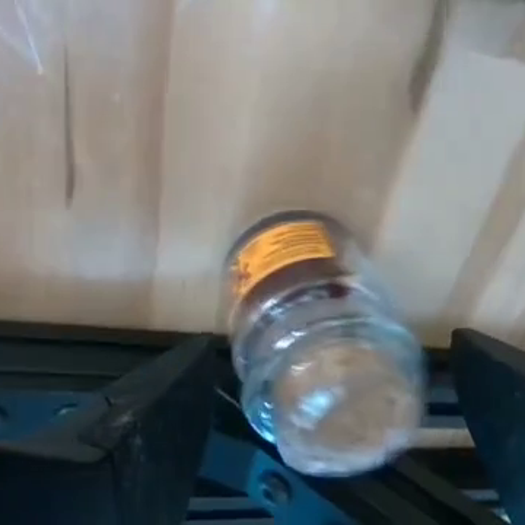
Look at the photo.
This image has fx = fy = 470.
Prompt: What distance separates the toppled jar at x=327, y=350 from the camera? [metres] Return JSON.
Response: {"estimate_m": 0.100}

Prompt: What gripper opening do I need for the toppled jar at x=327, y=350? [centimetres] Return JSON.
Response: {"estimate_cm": 4.0}

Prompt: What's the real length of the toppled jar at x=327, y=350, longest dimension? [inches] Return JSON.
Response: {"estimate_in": 2.8}

